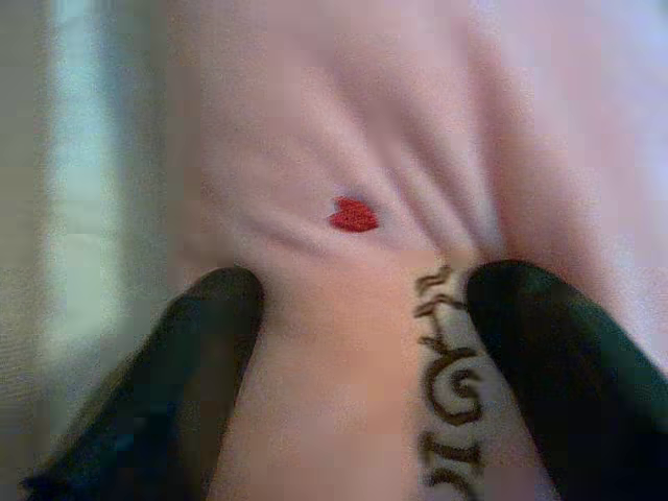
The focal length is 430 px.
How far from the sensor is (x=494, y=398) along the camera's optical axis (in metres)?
0.09

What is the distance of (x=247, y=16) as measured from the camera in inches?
3.56

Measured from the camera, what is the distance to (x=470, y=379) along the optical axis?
0.09 metres

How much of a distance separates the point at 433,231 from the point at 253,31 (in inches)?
2.29

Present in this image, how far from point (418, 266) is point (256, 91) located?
2.09 inches

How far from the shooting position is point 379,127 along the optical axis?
91 millimetres

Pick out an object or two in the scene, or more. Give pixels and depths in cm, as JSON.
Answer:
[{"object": "small red heart", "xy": [355, 214], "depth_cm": 9.5}]

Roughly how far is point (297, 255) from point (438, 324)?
0.114 feet

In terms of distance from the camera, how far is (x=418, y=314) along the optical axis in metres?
0.10

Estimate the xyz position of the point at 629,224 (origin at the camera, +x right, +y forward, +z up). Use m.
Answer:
(0.060, 0.088, 0.005)

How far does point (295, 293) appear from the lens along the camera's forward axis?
9.6 centimetres

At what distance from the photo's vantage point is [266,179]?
0.319 feet

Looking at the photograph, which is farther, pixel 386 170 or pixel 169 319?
pixel 386 170

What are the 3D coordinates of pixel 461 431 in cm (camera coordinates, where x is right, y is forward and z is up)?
(2.5, 8.6, -3.6)

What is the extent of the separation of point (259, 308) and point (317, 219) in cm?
2.3

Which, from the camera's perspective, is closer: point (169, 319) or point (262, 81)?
point (169, 319)

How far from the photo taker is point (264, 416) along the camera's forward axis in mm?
87
